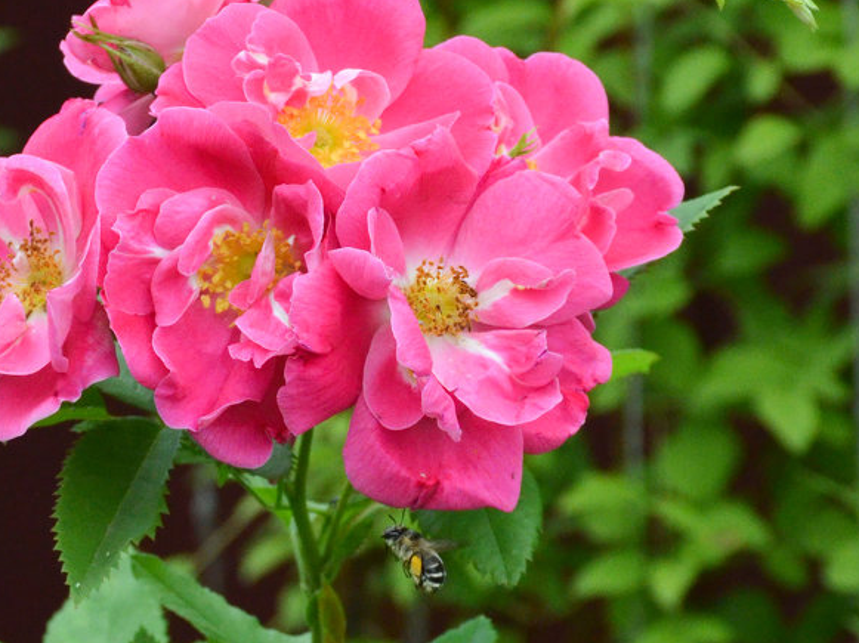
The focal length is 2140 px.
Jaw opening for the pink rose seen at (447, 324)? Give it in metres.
0.057 metres
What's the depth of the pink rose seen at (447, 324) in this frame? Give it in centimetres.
36.5 centimetres
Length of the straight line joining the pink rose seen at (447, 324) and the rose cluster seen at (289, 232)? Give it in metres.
0.031 metres
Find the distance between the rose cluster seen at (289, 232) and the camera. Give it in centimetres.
36.1 centimetres
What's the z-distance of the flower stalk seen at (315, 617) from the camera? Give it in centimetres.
40.0 centimetres
